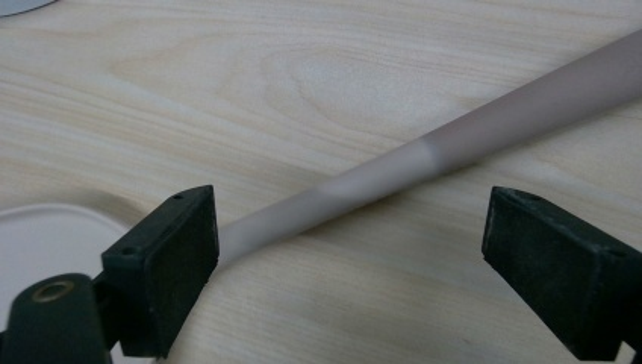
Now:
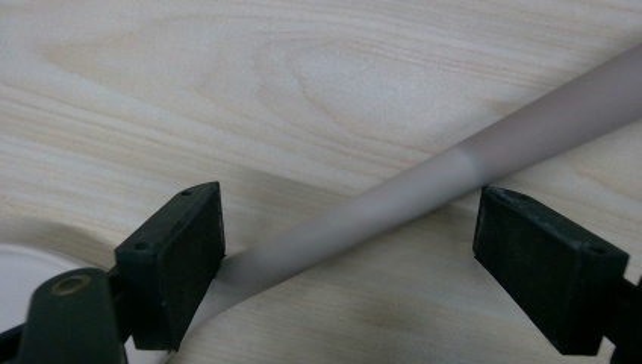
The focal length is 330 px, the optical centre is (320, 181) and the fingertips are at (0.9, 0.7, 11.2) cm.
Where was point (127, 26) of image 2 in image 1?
[167, 44]
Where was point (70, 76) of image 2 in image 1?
[124, 83]
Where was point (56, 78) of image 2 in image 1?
[115, 84]
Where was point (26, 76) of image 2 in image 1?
[94, 84]
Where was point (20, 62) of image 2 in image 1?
[91, 74]
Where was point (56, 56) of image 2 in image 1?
[116, 69]
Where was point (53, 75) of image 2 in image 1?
[113, 82]
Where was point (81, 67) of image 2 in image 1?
[132, 76]
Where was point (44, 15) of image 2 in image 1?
[109, 38]
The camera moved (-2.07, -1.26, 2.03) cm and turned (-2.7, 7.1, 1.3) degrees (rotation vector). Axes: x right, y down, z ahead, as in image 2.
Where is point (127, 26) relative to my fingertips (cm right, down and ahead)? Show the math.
Same point in image 1: (167, 44)
Lens distortion: small
Corrected for the turn = (167, 44) rotated by (2.7, -7.1, -1.3) degrees = (106, 19)
Shift in x = 106 - 127 = -21 px
Pixels from centre = 106 - 320 = -214 px
Depth = (focal length * move right - pixels from centre * move ahead) / shift = (330 * (-2.07) - (-214) * 2.03) / (-21) = (-683.1 - (-434.42)) / (-21) = -248.68 / (-21) = 11.8 cm
Right of the camera = (x - centre x) * depth / focal length = (127 - 320) * 11.8 / 330 = -6.9 cm
Down from the camera = (y - centre y) * depth / focal length = (26 - 181) * 11.8 / 330 = -5.5 cm
From the fingertips = (right, down, depth) - fingertips = (-6.9, -5.5, 11.8) - (0.9, 0.7, 11.2) = (-7.8, -6.2, 0.6) cm
Between the fingers? no
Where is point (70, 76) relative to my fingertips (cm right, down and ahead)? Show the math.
Same point in image 1: (124, 83)
Lens distortion: small
Corrected for the turn = (124, 83) rotated by (2.7, -7.1, -1.3) degrees = (57, 62)
Shift in y = 62 - 76 = -14 px
Pixels from centre = 62 - 181 = -119 px
Depth = (focal length * move down - pixels from centre * move ahead) / shift = (330 * (-1.26) - (-119) * 2.03) / (-14) = (-415.8 - (-241.57)) / (-14) = -174.23 / (-14) = 12.4 cm
Right of the camera = (x - centre x) * depth / focal length = (70 - 320) * 12.4 / 330 = -9.4 cm
Down from the camera = (y - centre y) * depth / focal length = (76 - 181) * 12.4 / 330 = -3.9 cm
From the fingertips = (right, down, depth) - fingertips = (-9.4, -3.9, 12.4) - (0.9, 0.7, 11.2) = (-10.3, -4.6, 1.2) cm
Between the fingers? no
